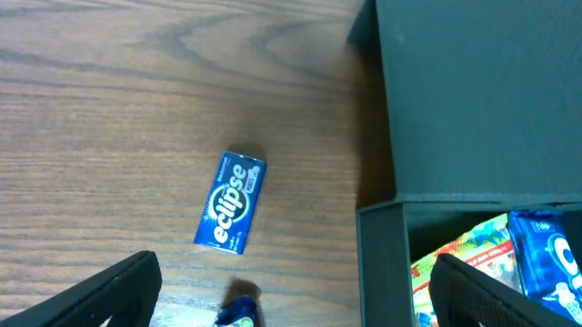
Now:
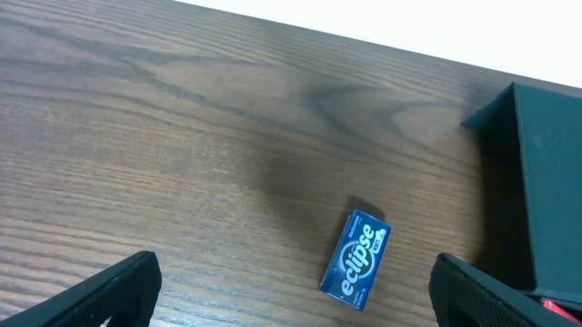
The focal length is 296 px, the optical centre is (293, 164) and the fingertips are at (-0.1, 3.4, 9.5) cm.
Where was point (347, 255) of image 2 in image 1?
[217, 200]
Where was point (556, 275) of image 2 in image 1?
[417, 179]
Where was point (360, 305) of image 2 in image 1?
[238, 249]
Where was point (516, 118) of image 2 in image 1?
[377, 15]
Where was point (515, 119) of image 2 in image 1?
[376, 17]
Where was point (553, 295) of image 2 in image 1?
[416, 199]
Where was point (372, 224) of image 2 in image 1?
[243, 163]
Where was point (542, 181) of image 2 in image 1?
[403, 81]
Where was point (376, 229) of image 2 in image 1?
[248, 167]
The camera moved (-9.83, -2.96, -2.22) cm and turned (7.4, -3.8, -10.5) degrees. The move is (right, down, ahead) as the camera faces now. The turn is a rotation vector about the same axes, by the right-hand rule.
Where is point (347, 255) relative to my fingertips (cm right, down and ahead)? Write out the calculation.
In image 1: (217, 200)
Lens distortion: small
Without the rotation = (217, 200) rotated by (-7.4, 3.8, 10.5) degrees = (227, 226)
Shift in x = 227 - 347 = -120 px
Pixels from centre = 227 - 293 = -66 px
Depth = (focal length · move right - pixels from centre · move ahead) / shift = (296 · (-9.83) - (-66) · (-2.22)) / (-120) = (-2909.68 - 146.52) / (-120) = -3056.2 / (-120) = 25.5 cm
Right of the camera = (x - centre x) · depth / focal length = (347 - 293) · 25.5 / 296 = 4.7 cm
Down from the camera = (y - centre y) · depth / focal length = (255 - 164) · 25.5 / 296 = 7.8 cm
From the fingertips = (right, down, depth) - fingertips = (4.7, 7.8, 25.5) - (-0.1, 3.4, 9.5) = (4.8, 4.4, 16.0) cm
Would closing now pinch that exact spot? no
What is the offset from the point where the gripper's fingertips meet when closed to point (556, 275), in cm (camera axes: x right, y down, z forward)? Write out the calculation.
In image 1: (417, 179)
Lens distortion: small
Without the rotation = (417, 179) rotated by (-7.4, 3.8, 10.5) degrees = (435, 244)
Shift in x = 435 - 556 = -121 px
Pixels from centre = 435 - 293 = 142 px
Depth = (focal length · move right - pixels from centre · move ahead) / shift = (296 · (-9.83) - 142 · (-2.22)) / (-121) = (-2909.68 - (-315.24)) / (-121) = -2594.44 / (-121) = 21.4 cm
Right of the camera ≈ 19.2 cm
Down from the camera ≈ 8.2 cm
From the fingertips = (right, down, depth) - fingertips = (19.2, 8.2, 21.4) - (-0.1, 3.4, 9.5) = (19.3, 4.8, 11.9) cm
Would closing now pinch that exact spot? no
